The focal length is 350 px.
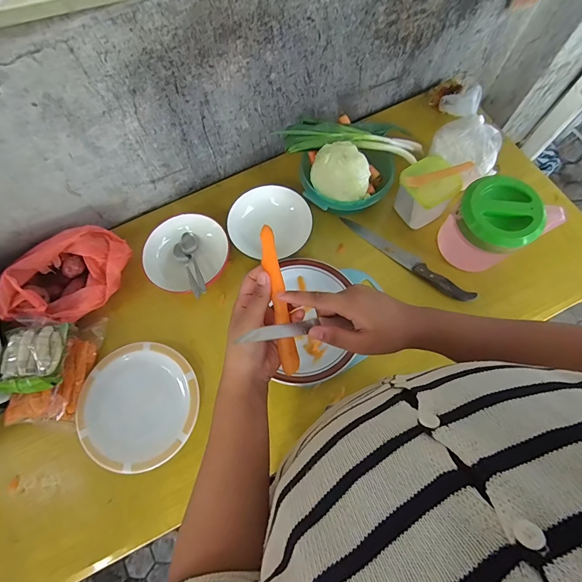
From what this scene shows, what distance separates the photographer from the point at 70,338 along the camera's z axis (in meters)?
0.66

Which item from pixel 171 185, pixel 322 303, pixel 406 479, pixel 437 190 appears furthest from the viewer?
pixel 171 185

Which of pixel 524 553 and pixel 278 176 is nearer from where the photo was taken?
pixel 524 553

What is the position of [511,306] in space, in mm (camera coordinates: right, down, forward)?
(433, 31, 695)

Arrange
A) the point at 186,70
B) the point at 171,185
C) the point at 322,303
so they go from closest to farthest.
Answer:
the point at 322,303, the point at 186,70, the point at 171,185

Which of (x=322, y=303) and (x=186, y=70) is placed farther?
(x=186, y=70)

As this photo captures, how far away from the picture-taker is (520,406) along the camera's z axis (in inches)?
8.72

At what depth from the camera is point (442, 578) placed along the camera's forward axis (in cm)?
16.7

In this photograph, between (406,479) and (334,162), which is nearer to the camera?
(406,479)

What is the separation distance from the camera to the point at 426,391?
0.26 meters

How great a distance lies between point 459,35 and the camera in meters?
0.79

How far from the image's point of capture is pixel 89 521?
0.60 m

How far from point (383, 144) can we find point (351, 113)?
0.624ft

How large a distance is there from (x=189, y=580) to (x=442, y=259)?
671 mm

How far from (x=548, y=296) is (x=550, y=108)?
74.2cm

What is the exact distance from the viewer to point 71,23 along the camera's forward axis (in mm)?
446

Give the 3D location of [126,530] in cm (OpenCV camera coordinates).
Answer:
(-27.3, 39.7, 58.6)

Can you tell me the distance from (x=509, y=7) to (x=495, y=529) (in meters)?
1.03

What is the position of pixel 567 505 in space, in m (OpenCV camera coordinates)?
(0.132, 0.103, 0.170)

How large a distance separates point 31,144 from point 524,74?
1.16 m

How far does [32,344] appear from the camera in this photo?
613 mm

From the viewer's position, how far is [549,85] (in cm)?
97.0

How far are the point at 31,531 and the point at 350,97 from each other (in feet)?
3.42
